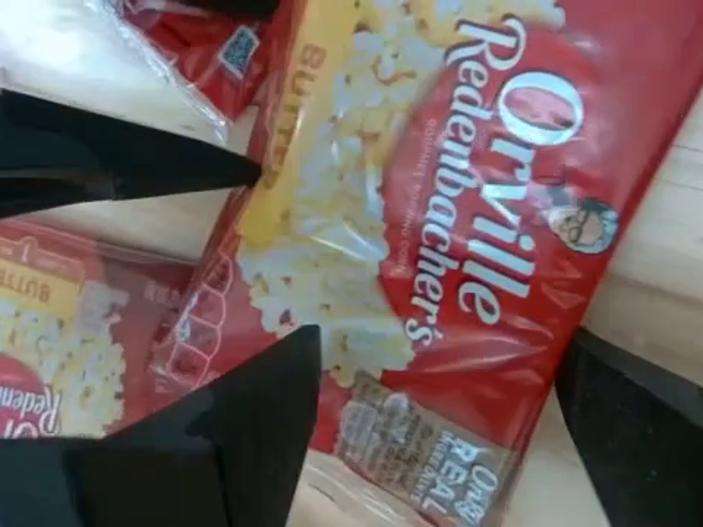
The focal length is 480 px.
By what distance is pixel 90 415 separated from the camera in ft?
0.523

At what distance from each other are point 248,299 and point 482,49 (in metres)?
0.083

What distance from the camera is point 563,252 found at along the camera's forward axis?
0.090 metres

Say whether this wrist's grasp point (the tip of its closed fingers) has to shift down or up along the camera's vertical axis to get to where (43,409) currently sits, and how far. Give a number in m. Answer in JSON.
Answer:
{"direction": "down", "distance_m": 0.030}

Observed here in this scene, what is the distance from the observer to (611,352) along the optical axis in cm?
8.4

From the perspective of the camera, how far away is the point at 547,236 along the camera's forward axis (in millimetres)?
91

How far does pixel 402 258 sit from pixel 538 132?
0.039 m

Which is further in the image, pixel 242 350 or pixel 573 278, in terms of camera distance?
pixel 242 350

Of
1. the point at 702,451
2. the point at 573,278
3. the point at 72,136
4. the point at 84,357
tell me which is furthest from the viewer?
the point at 84,357

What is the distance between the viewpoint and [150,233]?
0.163m

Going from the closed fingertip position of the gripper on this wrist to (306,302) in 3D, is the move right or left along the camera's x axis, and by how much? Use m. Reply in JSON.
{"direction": "left", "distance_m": 0.031}

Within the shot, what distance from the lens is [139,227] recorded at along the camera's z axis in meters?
0.164

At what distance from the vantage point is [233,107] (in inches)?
5.77

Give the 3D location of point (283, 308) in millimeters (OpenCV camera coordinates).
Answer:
(-17, 12, 124)

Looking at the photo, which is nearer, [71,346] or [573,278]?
[573,278]

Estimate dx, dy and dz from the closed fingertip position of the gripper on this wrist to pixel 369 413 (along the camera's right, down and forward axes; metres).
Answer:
(-0.016, 0.016, 0.004)

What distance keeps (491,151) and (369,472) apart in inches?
3.08

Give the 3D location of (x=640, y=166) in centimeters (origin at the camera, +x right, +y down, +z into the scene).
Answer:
(5.2, -1.8, 8.1)

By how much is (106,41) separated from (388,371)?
146 millimetres

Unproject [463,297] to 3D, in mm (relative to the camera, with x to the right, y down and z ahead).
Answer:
(24, 7, 101)

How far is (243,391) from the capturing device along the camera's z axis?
2.87 inches

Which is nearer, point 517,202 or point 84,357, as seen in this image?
point 517,202

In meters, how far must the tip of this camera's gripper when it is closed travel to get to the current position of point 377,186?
0.039

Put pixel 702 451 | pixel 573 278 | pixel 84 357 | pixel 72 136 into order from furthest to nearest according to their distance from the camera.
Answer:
pixel 84 357, pixel 72 136, pixel 573 278, pixel 702 451

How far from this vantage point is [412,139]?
10.5 cm

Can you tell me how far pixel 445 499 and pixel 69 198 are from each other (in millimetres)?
122

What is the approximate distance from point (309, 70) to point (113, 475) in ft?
0.331
